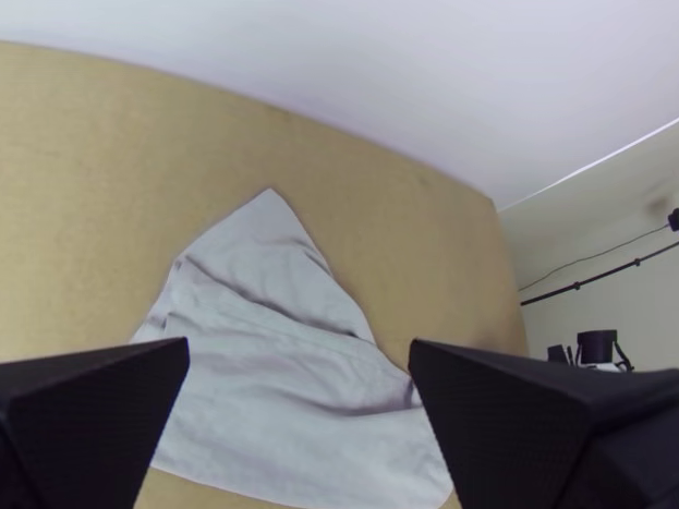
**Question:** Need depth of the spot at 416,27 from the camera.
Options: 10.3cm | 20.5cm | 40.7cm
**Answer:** 40.7cm

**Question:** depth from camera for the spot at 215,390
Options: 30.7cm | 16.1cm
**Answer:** 30.7cm

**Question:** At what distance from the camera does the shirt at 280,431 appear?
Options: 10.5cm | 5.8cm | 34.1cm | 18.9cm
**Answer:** 34.1cm

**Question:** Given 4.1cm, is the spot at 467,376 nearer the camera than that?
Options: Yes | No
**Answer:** No

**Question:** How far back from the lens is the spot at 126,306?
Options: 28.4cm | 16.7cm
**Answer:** 28.4cm

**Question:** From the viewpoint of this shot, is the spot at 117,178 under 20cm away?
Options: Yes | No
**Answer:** No

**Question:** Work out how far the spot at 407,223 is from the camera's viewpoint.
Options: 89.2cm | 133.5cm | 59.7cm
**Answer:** 59.7cm

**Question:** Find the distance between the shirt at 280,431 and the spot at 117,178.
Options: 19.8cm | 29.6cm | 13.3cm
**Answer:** 29.6cm

